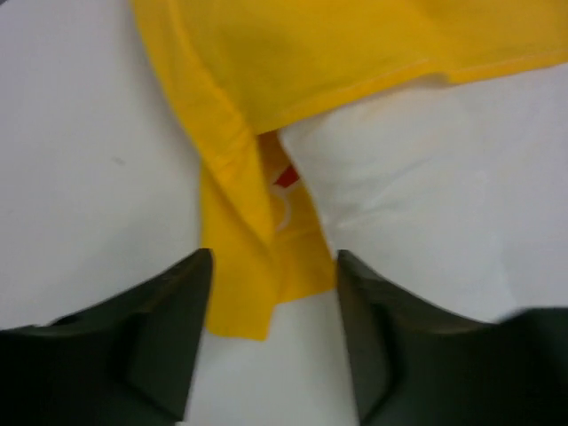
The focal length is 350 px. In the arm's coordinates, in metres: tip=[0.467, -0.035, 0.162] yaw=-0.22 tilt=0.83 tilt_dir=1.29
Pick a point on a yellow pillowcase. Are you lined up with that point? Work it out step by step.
Yellow pillowcase: pixel (245, 68)
Spot straight below the gripper: (270, 231)
Offset right in the picture ≈ -0.014 m
Offset up in the picture ≈ 0.104 m
Picture right, in the arm's axes = (cos(yaw), sin(yaw)) = (cos(-0.22), sin(-0.22)) = (0.976, -0.218)
Picture up, in the arm's axes = (-sin(yaw), cos(yaw)) = (0.218, 0.976)
Move = offset right * picture right + offset up * picture up = -0.014 * (0.976, -0.218) + 0.104 * (0.218, 0.976) = (0.009, 0.105) m
New position = tip + move = (0.467, -0.035) + (0.009, 0.105) = (0.476, 0.070) m
Length of the move = sqrt(0.009^2 + 0.105^2) = 0.105 m
Lined up (within 0.02 m)? 0.105 >= 0.02, so no
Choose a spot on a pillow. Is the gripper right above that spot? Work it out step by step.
Pillow: pixel (406, 146)
Spot straight below the gripper: (270, 231)
Offset right in the picture ≈ 0.087 m
Offset up in the picture ≈ 0.056 m
Picture right, in the arm's axes = (cos(yaw), sin(yaw)) = (cos(-0.22), sin(-0.22)) = (0.976, -0.218)
Picture up, in the arm's axes = (-sin(yaw), cos(yaw)) = (0.218, 0.976)
Move = offset right * picture right + offset up * picture up = 0.087 * (0.976, -0.218) + 0.056 * (0.218, 0.976) = (0.097, 0.036) m
New position = tip + move = (0.467, -0.035) + (0.097, 0.036) = (0.564, 0.001) m
Length of the move = sqrt(0.097^2 + 0.036^2) = 0.103 m
Lined up (within 0.02 m)? 0.103 >= 0.02, so no
